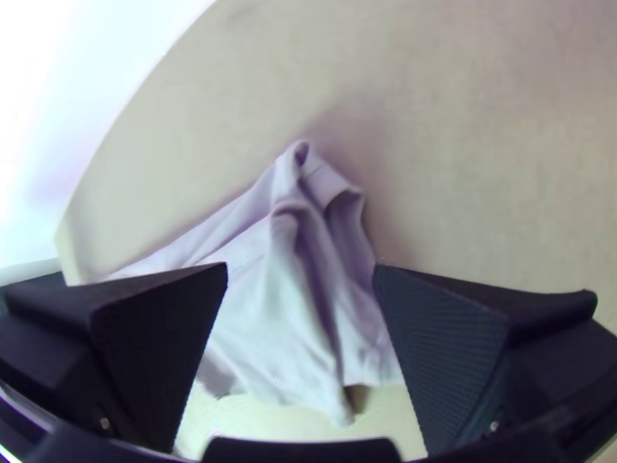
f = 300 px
viewer distance to the point at x=520, y=173	12.8 cm
distance camera to the point at x=493, y=94	12.5 cm
farther of the point at x=83, y=94 and the point at x=432, y=424	The point at x=83, y=94
camera-to-point at x=185, y=224 distance	27.0 cm
